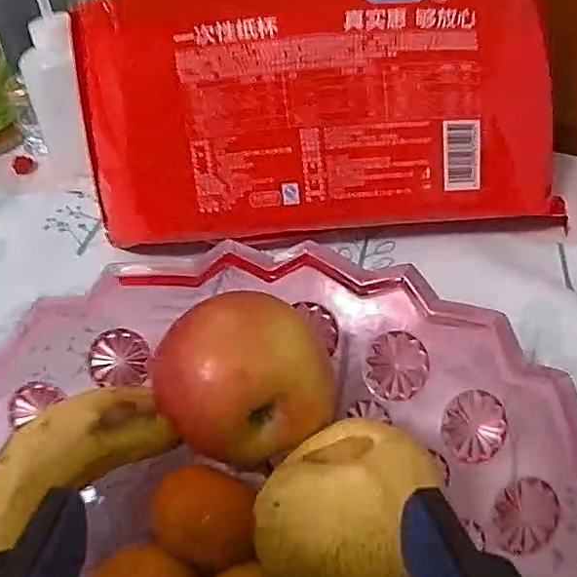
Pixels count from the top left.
How wide must the gripper open to fit around the big red-yellow apple at x=243, y=370? [cm] Roughly is fine. Leave out the unit.
6
Between the big red-yellow apple at x=243, y=370 and the yellow fruit at x=329, y=512, what's closest to the camera?
yellow fruit
